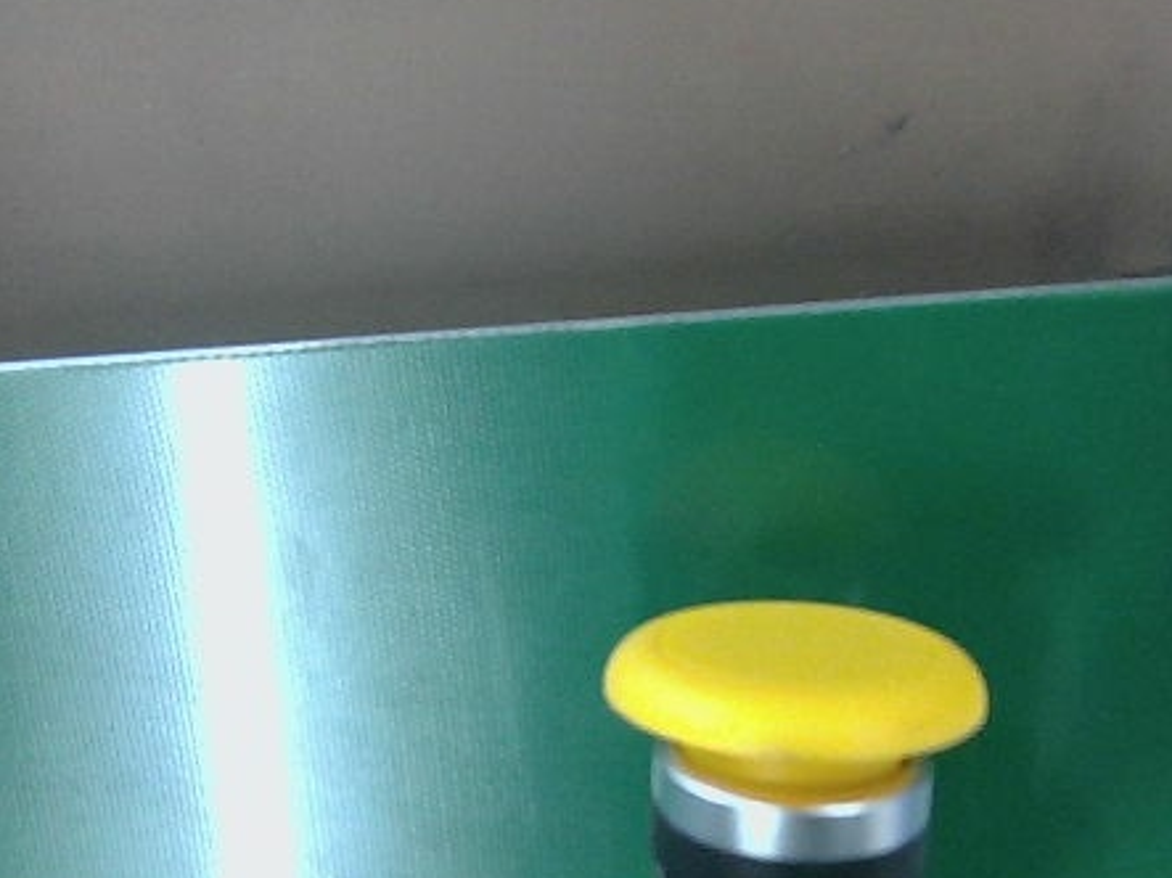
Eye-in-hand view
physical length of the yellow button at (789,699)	4.1 centimeters
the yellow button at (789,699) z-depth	12.8 centimeters
